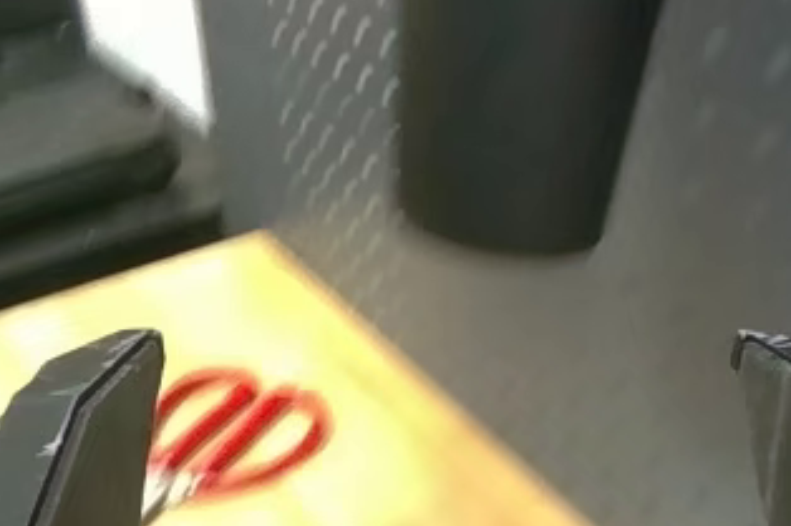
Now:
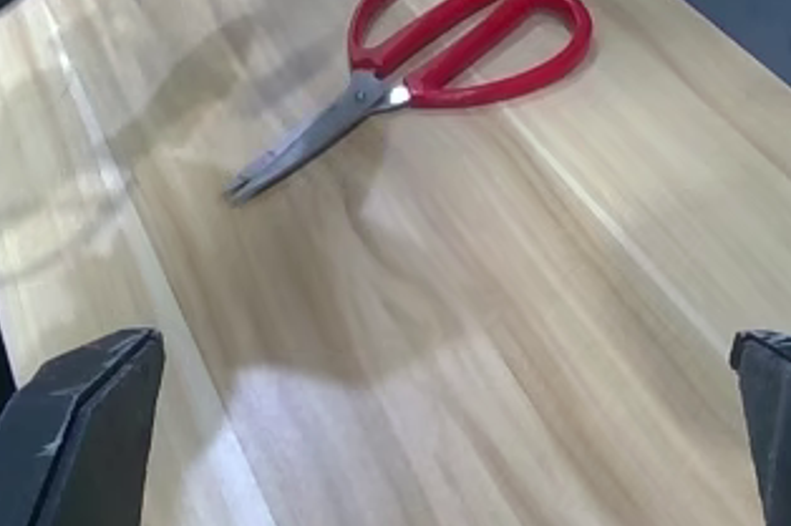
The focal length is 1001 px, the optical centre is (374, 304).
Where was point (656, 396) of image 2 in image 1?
out of view
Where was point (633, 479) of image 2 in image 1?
out of view
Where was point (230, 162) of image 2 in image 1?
out of view
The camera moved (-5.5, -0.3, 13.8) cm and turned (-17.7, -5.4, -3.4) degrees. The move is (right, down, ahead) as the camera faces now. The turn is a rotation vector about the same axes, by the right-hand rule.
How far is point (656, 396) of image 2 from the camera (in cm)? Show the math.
Match in image 1: out of view, so can't triangulate
Estimated depth ≈ 27.6 cm
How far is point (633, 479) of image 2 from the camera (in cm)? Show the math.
Match in image 1: out of view, so can't triangulate
Estimated depth ≈ 25.9 cm
